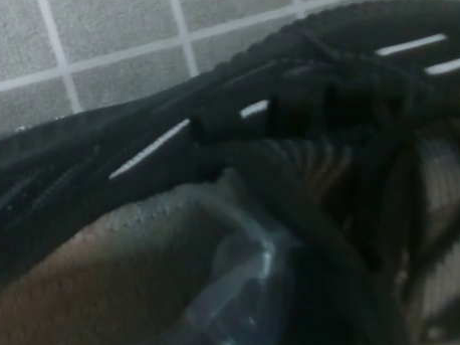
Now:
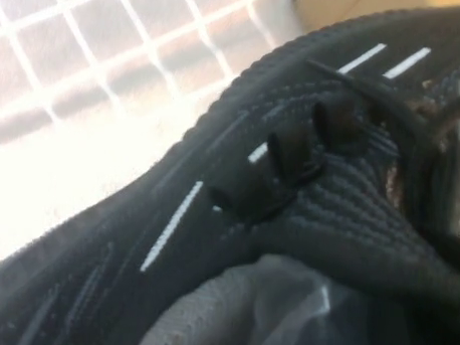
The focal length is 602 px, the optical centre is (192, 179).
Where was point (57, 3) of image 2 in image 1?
out of view
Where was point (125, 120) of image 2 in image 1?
out of view
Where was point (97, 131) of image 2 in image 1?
out of view
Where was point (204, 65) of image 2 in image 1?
out of view
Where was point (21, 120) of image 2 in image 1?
out of view
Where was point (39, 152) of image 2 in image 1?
out of view
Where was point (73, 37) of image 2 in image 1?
out of view
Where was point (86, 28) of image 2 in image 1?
out of view
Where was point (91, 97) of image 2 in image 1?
out of view
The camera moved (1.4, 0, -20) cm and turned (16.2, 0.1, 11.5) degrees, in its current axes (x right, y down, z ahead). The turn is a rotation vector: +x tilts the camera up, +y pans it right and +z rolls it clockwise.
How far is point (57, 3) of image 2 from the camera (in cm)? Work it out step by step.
Match in image 1: out of view, so can't triangulate
Estimated depth: about 40.9 cm
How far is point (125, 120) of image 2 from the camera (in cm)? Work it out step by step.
Match in image 1: out of view, so can't triangulate
Estimated depth: about 40.2 cm
